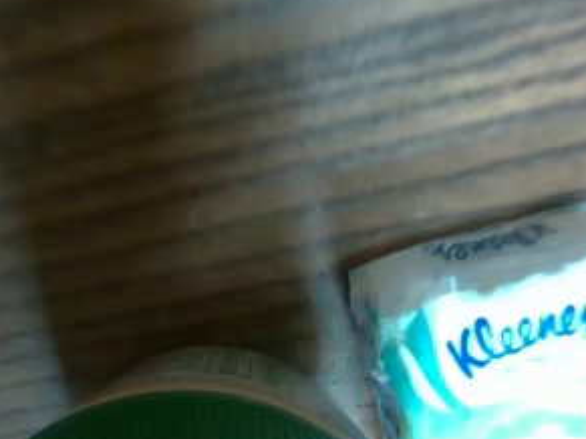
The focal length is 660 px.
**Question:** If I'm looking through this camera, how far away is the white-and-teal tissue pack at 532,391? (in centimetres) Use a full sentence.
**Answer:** The camera sees the white-and-teal tissue pack at 532,391 at a depth of 12.6 cm.

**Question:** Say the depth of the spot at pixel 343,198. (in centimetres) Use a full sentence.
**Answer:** The depth of the spot at pixel 343,198 is 13.7 cm.

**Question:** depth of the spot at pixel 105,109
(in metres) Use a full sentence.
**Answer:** The estimated depth of the spot at pixel 105,109 from the camera is 0.122 m.

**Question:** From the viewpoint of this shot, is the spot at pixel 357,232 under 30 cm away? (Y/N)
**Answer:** Y

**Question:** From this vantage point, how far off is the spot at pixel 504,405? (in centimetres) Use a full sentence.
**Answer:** The spot at pixel 504,405 sits 12.6 cm from the camera.

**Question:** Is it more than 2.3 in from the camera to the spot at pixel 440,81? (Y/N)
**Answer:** Y

